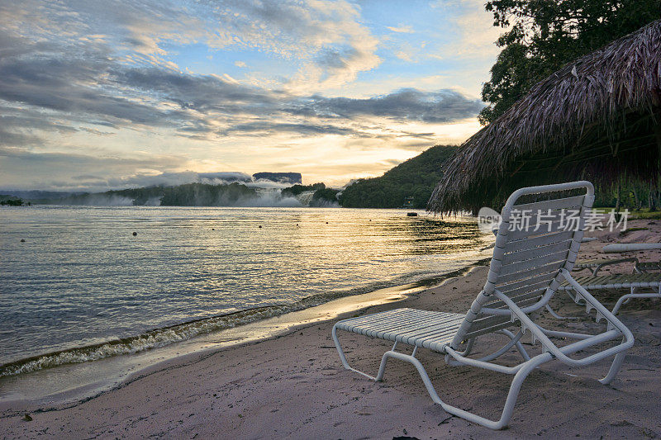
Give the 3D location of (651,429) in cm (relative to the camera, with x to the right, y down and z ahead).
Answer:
(171, 112, 217)

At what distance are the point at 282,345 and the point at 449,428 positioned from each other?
309 centimetres

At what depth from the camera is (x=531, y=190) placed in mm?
2219

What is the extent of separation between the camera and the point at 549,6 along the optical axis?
10539 millimetres

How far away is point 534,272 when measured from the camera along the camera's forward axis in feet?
8.18

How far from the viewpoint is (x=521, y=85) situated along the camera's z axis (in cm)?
1212

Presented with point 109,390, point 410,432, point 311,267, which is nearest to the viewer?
point 410,432

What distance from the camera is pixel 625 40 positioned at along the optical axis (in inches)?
224

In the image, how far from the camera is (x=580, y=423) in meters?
2.27

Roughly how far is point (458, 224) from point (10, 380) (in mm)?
50405

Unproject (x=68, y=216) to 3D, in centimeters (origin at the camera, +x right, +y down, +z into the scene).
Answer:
(-4361, -55, 6769)

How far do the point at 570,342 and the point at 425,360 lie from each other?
5.50 ft

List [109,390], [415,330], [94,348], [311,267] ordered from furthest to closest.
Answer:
[311,267], [94,348], [109,390], [415,330]

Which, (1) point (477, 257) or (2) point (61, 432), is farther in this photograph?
(1) point (477, 257)

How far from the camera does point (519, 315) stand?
2297 millimetres

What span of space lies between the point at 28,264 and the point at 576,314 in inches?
677

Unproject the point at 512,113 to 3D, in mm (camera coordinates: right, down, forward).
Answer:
(2807, -1642, 6254)

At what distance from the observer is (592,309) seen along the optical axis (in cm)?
509

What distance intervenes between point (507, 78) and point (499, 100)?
4421 mm

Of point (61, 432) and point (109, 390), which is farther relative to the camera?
point (109, 390)

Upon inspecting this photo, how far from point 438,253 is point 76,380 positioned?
15301 millimetres

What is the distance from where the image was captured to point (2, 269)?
13.7 meters

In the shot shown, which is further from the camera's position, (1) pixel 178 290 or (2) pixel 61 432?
(1) pixel 178 290
